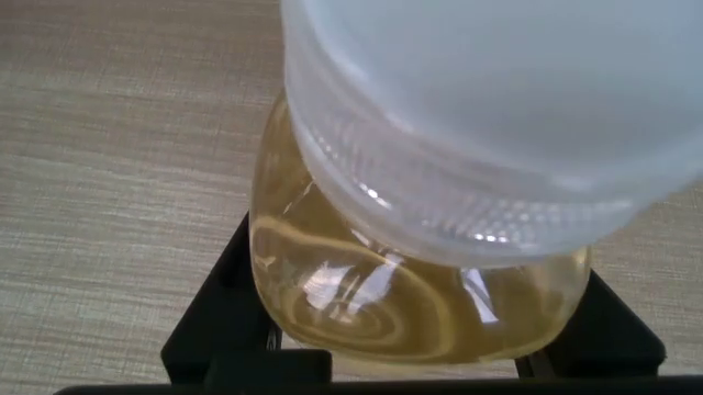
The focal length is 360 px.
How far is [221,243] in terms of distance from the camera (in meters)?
0.20

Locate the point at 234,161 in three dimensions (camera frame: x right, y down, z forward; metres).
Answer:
(-0.072, -0.022, 0.221)

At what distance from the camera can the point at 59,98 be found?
0.756 ft

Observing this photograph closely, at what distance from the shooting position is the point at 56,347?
181 mm

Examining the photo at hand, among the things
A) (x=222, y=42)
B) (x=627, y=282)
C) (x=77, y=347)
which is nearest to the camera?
(x=77, y=347)

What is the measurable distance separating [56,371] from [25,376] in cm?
1.4

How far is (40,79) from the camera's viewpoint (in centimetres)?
23.4

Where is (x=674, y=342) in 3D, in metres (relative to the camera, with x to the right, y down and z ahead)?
(0.184, 0.083, 0.204)

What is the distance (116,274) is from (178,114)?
104mm

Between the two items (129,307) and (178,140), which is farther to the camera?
(178,140)

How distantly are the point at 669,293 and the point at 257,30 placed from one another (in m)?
0.32

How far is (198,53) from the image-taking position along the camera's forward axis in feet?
0.81

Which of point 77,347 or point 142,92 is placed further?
point 142,92

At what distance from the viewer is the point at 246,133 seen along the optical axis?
9.01 inches

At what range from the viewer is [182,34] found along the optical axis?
25.3 centimetres

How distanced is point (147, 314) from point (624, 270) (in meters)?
0.27

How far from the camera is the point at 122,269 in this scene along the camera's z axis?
7.71 inches

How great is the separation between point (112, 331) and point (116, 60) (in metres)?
0.18

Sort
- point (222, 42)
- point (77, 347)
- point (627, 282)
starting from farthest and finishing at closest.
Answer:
point (222, 42), point (627, 282), point (77, 347)

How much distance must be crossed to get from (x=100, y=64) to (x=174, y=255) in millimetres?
147

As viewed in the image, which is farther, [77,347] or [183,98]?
[183,98]

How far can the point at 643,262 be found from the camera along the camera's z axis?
21.7 centimetres

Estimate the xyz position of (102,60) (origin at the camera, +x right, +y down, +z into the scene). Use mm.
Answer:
(-169, -93, 242)
